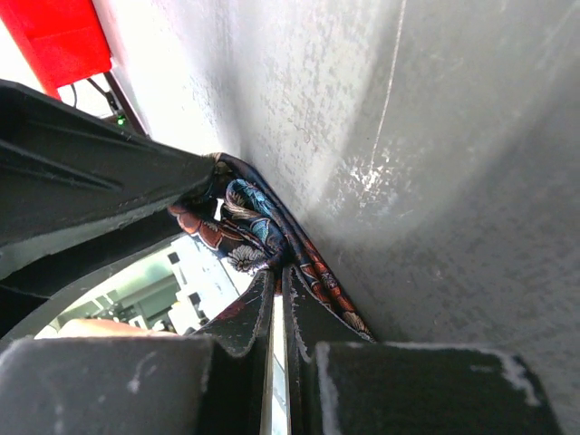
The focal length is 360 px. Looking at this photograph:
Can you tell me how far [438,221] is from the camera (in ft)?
0.225

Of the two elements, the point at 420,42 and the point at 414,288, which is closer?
the point at 420,42

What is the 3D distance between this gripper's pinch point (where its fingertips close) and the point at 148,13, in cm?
15.2

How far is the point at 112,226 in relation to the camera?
128 millimetres

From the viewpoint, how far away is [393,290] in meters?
0.094

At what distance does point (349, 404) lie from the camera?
30mm

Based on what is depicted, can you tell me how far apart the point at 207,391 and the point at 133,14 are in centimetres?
24.8

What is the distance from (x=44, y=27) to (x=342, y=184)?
38.1 cm

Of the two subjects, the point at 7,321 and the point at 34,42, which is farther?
the point at 34,42

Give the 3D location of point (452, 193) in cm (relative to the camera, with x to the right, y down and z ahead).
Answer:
(2.9, -0.5, 6.3)

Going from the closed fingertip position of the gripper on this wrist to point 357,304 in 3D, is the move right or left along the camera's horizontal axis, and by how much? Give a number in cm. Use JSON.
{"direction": "right", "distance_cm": 2.6}

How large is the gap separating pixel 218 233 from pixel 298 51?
0.252ft

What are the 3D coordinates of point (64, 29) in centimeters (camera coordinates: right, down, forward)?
(-21.9, -18.6, 34.1)

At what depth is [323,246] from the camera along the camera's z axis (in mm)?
120

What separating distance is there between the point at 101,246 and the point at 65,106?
5.6cm

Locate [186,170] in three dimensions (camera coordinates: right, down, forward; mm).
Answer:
(-40, -19, 138)

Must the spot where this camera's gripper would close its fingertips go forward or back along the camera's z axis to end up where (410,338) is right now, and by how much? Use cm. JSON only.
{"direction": "back", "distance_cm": 5.2}

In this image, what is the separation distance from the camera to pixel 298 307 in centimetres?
9.5

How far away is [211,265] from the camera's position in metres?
0.409

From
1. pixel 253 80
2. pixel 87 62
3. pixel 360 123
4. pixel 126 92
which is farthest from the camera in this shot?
pixel 126 92

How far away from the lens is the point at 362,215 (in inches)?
3.61

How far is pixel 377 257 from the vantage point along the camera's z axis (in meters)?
0.094

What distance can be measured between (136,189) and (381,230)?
3.54 inches

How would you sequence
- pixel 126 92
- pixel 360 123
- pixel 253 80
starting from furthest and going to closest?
1. pixel 126 92
2. pixel 253 80
3. pixel 360 123

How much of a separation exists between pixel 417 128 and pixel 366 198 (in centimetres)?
2.6

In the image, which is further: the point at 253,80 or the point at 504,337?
the point at 253,80

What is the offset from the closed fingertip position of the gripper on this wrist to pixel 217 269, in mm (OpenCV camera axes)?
(-74, 33, 235)
